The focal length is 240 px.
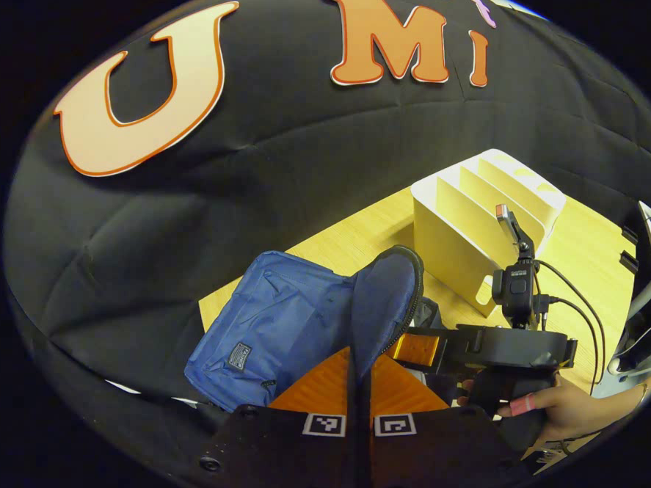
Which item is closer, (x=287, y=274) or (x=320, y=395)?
(x=320, y=395)

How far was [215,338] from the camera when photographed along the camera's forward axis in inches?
13.37

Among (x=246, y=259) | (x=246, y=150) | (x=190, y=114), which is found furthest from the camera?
(x=246, y=259)

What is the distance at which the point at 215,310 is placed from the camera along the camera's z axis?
491 millimetres

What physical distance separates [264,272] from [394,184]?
460 millimetres

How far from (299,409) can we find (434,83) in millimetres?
706

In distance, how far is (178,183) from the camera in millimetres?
305

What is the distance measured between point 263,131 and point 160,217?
0.748 ft

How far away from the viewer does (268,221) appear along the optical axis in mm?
483

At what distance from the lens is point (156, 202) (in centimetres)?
29.8

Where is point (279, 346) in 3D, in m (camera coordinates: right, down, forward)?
(-0.075, 0.177, 0.327)

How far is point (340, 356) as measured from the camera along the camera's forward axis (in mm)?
119

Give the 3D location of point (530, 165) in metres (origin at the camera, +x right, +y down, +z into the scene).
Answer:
(1.116, -0.524, 0.864)

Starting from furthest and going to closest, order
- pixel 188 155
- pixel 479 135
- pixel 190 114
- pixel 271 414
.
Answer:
pixel 479 135 → pixel 188 155 → pixel 190 114 → pixel 271 414

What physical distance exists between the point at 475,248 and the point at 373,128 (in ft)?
1.15

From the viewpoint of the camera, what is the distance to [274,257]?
45.0 cm

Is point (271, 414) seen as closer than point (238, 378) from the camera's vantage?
Yes

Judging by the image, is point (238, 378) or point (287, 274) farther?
point (287, 274)

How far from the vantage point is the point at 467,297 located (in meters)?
0.38

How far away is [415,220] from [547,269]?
369 mm

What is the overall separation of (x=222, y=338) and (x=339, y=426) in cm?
35.2

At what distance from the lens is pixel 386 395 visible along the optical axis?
78 millimetres

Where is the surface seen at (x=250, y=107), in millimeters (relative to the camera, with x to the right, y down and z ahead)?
(-117, -228, 280)
